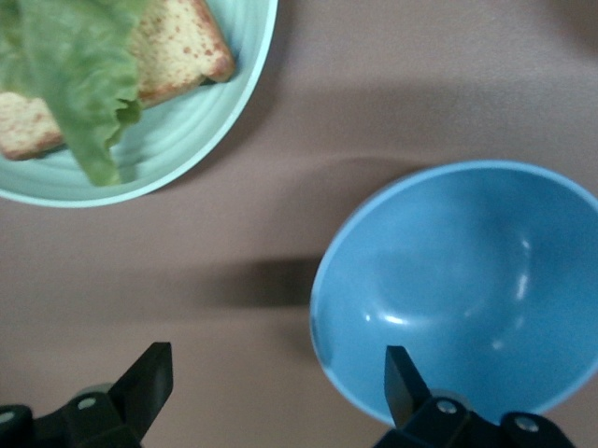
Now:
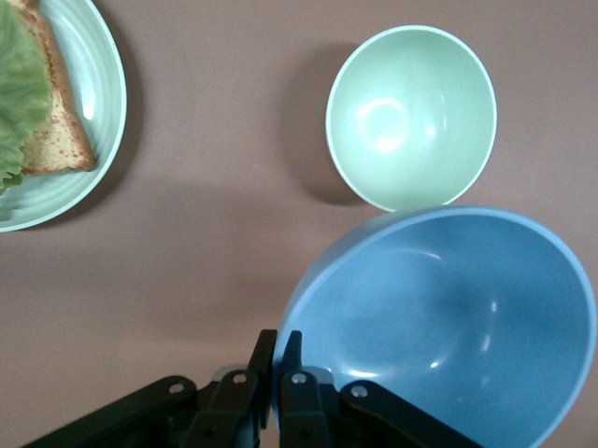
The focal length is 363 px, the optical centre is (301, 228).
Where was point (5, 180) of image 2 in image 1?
[119, 113]
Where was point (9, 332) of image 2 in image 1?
[169, 325]
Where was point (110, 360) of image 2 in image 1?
[295, 350]
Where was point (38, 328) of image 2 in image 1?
[201, 317]
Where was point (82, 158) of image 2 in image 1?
[220, 54]
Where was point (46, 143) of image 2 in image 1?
[161, 40]
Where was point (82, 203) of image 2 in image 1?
[224, 137]
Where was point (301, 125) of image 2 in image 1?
out of view
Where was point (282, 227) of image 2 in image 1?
[541, 124]
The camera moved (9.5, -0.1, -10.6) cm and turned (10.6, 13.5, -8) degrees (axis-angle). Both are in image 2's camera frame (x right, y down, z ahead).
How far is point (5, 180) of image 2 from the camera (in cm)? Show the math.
In image 1: (119, 113)
Lens distortion: small
With the camera's turn undone = (119, 113) rotated by (-10.6, -13.5, 8) degrees = (25, 139)
Disparity in y = 139 - 180 = -41 px
Pixels from centre = 139 - 228 = -89 px
Depth = (focal length × move down - pixels from centre × move ahead) / disparity = (363 × (-0.1) - (-89) × (-10.6)) / (-41) = (-36.3 - 943.4) / (-41) = -979.7 / (-41) = 23.9 cm
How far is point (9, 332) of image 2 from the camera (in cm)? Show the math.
In image 1: (169, 325)
Lens distortion: small
With the camera's turn undone = (169, 325) rotated by (-10.6, -13.5, 8) degrees = (25, 390)
Disparity in y = 390 - 332 = 58 px
Pixels from centre = 390 - 228 = 162 px
Depth = (focal length × move down - pixels from centre × move ahead) / disparity = (363 × (-0.1) - 162 × (-10.6)) / 58 = (-36.3 - (-1717.2)) / 58 = 1680.9 / 58 = 29.0 cm
